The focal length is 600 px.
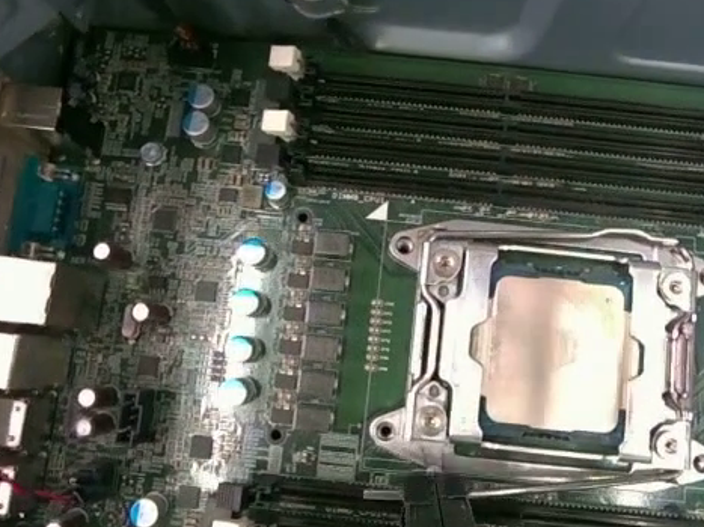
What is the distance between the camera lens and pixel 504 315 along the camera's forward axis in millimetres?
172

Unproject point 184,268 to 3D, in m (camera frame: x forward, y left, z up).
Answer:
(0.187, 0.051, -0.002)

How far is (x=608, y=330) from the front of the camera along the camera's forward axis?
16.9cm

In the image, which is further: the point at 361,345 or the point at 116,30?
the point at 116,30

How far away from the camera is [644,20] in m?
0.161

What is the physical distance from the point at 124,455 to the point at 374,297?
87 mm

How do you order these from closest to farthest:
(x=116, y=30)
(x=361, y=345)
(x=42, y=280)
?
(x=42, y=280) < (x=361, y=345) < (x=116, y=30)

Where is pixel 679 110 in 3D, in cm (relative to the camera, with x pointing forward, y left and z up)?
(18.2, -10.3, 4.8)

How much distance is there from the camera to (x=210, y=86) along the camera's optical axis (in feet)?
0.614

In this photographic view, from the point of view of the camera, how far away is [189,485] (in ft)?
0.582

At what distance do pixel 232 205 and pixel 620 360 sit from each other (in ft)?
0.411

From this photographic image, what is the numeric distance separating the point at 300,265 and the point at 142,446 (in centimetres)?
7.1

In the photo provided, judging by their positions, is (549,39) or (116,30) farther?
(116,30)

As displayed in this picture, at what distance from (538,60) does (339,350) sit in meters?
0.111

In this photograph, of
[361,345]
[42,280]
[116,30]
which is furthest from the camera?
[116,30]

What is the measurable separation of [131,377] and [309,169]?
8.2 cm

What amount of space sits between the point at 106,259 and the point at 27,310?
0.027 metres

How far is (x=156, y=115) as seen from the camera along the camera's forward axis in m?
0.196

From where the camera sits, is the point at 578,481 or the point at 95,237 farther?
the point at 95,237

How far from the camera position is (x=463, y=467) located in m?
0.171

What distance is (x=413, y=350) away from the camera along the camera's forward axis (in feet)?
0.574

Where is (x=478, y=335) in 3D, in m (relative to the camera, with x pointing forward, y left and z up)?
(0.172, -0.037, -0.021)

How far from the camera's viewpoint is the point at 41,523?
176 mm
